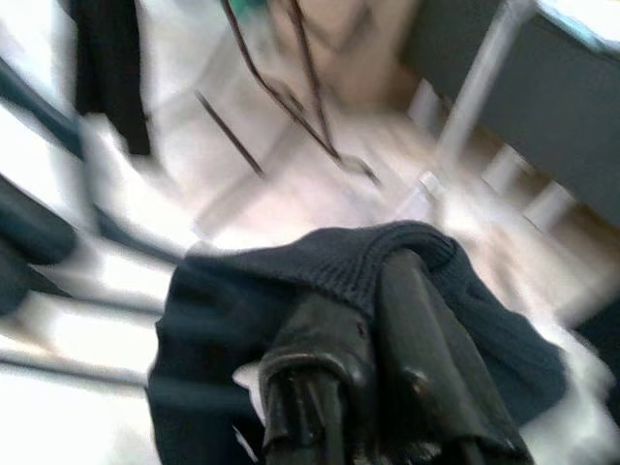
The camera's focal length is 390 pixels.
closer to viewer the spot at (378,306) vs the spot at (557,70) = The spot at (378,306)
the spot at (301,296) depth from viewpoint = 2.7 inches
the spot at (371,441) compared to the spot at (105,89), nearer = The spot at (371,441)
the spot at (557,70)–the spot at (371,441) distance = 50.1 inches
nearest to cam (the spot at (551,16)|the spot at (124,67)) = The spot at (124,67)
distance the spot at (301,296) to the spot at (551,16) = 50.5 inches
